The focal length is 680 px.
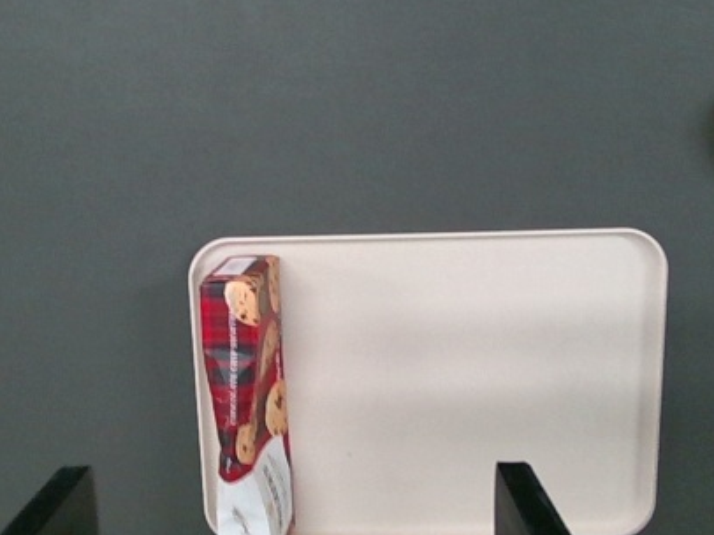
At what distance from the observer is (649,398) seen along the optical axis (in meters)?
0.551

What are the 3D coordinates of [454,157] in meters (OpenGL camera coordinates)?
(0.074, 0.084, -0.518)

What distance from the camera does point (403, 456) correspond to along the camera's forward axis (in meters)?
0.557

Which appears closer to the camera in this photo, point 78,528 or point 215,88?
point 78,528

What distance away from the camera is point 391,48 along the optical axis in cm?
50.1

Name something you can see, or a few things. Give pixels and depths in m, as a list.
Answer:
- tray (477, 381): 0.546 m

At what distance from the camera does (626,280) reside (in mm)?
530

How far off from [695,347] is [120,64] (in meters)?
0.495

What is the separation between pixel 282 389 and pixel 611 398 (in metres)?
0.260

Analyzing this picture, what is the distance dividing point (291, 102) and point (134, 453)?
1.007 feet

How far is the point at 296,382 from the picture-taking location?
0.541 m

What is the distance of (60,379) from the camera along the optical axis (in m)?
0.538

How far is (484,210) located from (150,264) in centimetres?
26.1

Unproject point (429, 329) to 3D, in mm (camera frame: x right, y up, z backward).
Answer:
(57, -49, -536)

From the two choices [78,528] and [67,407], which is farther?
[67,407]

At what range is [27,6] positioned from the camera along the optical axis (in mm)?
487

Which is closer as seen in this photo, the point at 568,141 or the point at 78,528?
the point at 78,528

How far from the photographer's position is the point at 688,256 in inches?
21.01
